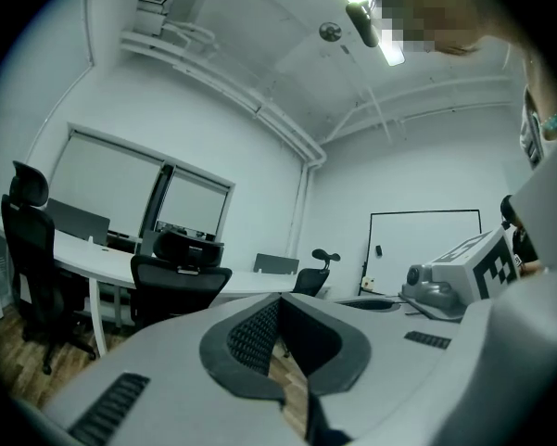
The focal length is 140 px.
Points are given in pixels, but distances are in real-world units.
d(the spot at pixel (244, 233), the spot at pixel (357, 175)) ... 1.85 metres
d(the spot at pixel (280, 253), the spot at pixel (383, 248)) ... 1.33 metres
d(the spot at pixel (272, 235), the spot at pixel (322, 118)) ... 2.26 metres
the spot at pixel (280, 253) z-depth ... 2.03 metres
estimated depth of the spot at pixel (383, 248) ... 1.27 metres
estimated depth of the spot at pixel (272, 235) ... 1.94 metres
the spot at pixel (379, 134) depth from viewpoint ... 1.81 metres
